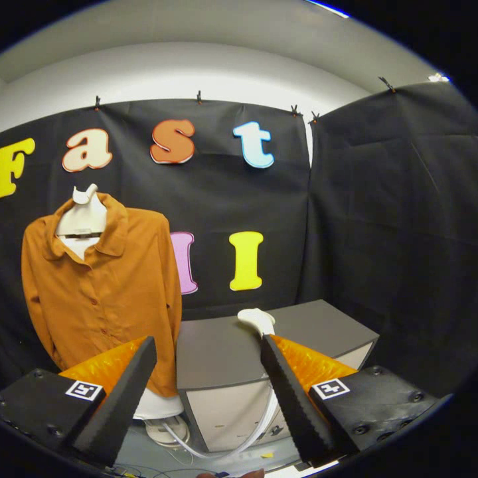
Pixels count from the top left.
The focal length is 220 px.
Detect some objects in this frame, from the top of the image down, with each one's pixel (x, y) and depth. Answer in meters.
yellow letter: [89, 147]; 0.760 m
white mannequin torso: [88, 215]; 0.459 m
pink letter: [181, 241]; 0.917 m
yellow letter: [245, 243]; 0.984 m
orange button-up shirt: [125, 287]; 0.468 m
white garment steamer head: [263, 322]; 0.538 m
gray cabinet: [223, 384]; 0.348 m

